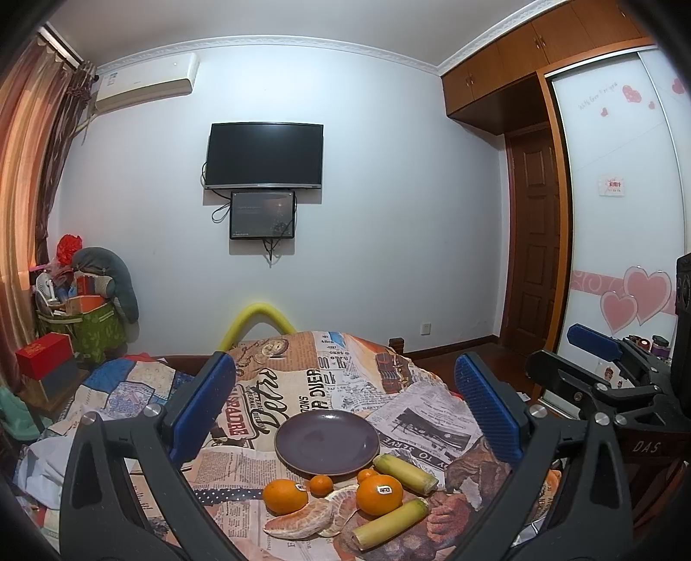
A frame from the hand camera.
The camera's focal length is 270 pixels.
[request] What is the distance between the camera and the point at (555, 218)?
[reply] around 158.1 centimetres
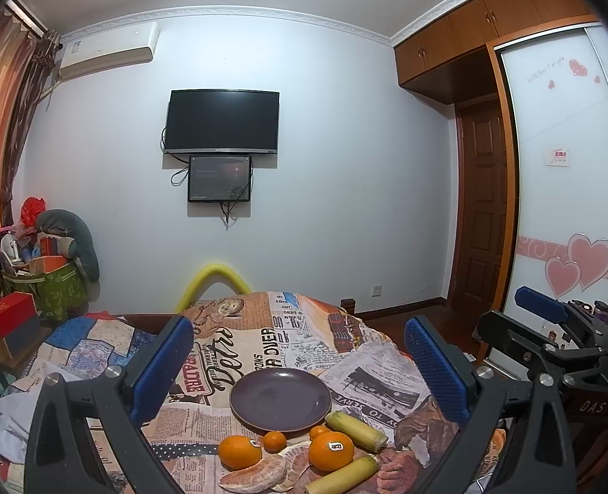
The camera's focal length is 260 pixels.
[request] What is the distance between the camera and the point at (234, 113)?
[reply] around 142.4 centimetres
